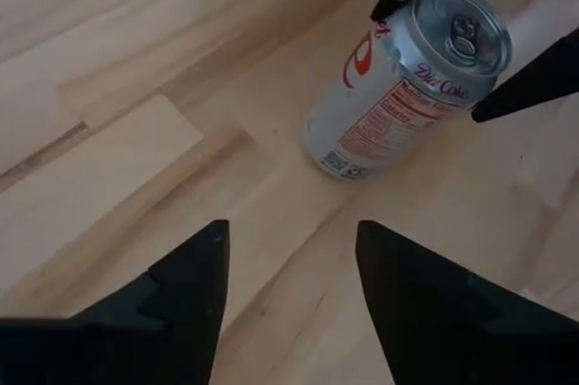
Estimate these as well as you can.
How wide does the can measure, in cm? 5.5 cm.
